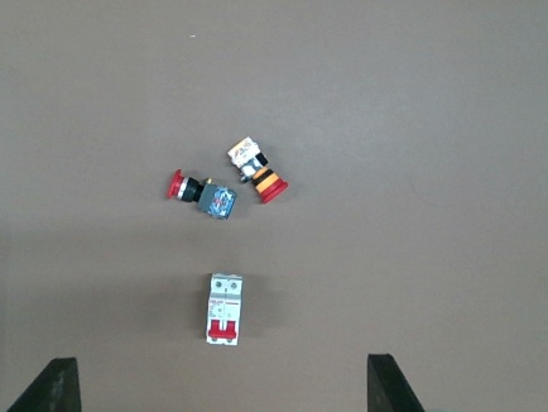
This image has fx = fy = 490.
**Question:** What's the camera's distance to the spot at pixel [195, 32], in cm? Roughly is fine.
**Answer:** 58 centimetres.

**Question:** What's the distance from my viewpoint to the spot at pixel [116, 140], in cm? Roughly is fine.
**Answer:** I'd estimate 59 centimetres.

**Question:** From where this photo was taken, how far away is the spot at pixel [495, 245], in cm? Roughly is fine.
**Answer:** Approximately 63 centimetres.

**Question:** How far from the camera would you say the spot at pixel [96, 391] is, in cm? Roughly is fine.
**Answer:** It's 61 centimetres away.

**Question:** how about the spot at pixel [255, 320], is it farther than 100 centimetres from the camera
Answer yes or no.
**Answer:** No

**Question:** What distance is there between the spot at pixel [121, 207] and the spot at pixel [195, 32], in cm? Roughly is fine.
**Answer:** Best guess: 23 centimetres.

